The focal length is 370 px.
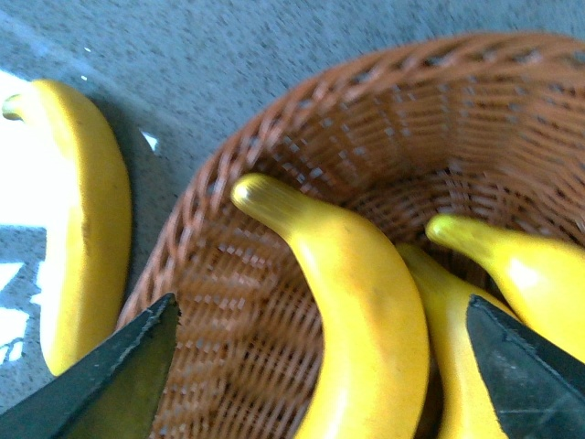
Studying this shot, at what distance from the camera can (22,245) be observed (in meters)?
0.241

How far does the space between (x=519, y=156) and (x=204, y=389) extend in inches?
7.11

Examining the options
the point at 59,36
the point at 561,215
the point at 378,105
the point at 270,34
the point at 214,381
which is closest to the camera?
the point at 378,105

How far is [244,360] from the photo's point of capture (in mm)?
190

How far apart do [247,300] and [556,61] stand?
0.503ft

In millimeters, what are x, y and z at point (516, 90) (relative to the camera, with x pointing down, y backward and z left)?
(-46, -124, -77)

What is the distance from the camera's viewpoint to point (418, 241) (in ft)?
0.554

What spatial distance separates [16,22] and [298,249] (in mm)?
271

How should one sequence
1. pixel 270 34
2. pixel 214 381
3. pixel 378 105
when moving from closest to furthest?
1. pixel 378 105
2. pixel 214 381
3. pixel 270 34

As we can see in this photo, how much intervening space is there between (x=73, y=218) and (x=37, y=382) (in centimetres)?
12.1

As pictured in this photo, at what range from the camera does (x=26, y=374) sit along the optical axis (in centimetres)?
23.2

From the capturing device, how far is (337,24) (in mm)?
199

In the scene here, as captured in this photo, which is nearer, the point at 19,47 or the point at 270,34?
the point at 270,34

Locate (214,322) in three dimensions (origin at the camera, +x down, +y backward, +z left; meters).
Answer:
(0.047, -0.173, 0.037)

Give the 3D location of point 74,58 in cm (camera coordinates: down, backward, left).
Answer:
(-11.0, -23.9, 14.5)

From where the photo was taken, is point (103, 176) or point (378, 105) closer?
point (378, 105)

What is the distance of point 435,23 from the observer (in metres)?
0.187

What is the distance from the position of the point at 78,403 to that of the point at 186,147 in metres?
0.174

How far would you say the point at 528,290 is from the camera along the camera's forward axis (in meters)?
0.132

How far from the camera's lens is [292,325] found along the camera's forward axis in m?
0.184

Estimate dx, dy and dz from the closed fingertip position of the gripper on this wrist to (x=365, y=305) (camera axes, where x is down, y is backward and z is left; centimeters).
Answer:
(0.6, -2.9, -1.8)

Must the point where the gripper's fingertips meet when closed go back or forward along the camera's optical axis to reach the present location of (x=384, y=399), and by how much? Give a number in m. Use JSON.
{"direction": "forward", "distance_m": 0.026}

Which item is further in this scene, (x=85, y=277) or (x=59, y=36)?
(x=59, y=36)

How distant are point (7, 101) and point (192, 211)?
6.81 inches

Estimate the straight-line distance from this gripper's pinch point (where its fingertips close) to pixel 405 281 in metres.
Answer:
0.049

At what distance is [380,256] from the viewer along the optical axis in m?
0.134

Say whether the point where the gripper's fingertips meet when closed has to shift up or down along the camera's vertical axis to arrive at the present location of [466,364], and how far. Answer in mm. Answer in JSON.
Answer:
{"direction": "down", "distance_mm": 30}
